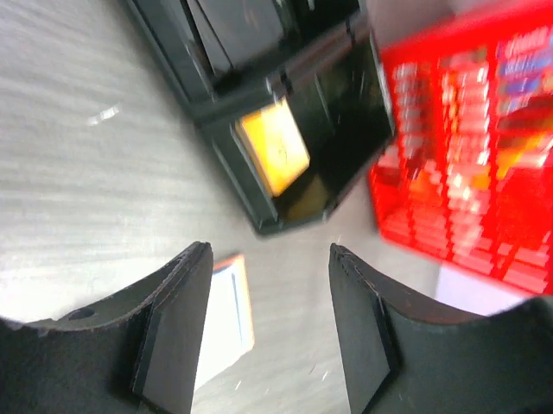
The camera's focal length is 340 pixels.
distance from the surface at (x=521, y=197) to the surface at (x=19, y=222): 15.8 in
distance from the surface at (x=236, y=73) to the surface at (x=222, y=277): 7.2 in
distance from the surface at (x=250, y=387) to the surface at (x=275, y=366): 1.5 in
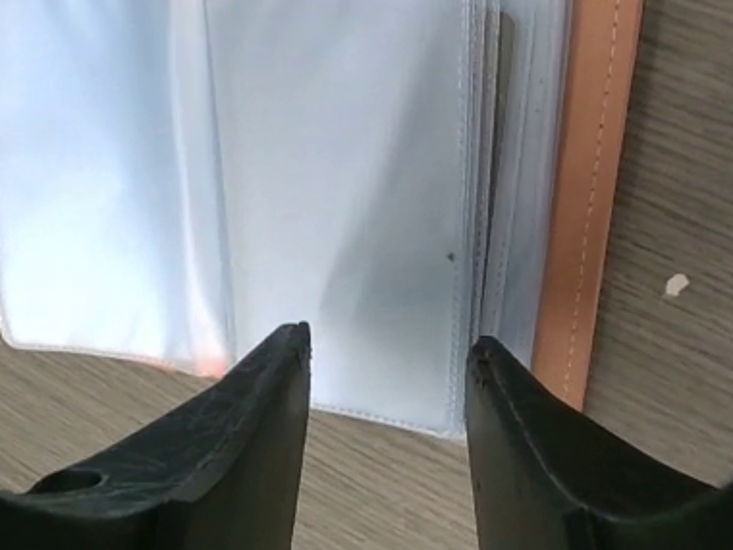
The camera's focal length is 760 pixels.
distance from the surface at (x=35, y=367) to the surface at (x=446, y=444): 5.1 in
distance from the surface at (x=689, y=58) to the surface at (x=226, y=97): 3.5 in
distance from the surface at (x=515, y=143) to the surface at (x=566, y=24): 0.9 in
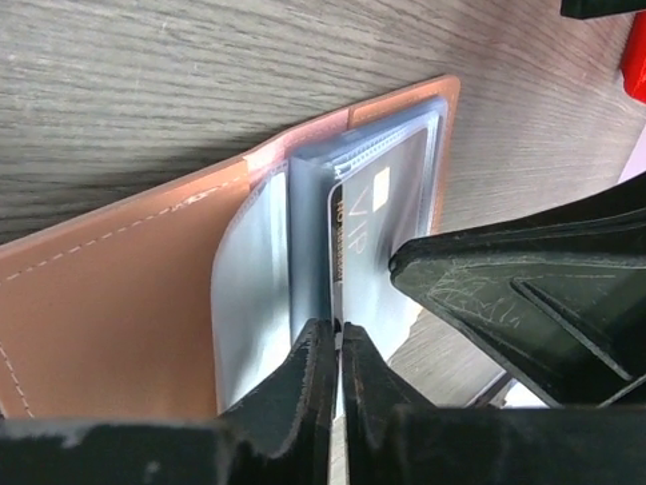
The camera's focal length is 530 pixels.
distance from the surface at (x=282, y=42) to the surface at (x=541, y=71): 7.1 in
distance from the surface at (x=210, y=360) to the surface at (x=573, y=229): 4.4 in
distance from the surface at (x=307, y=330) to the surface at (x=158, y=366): 1.4 in
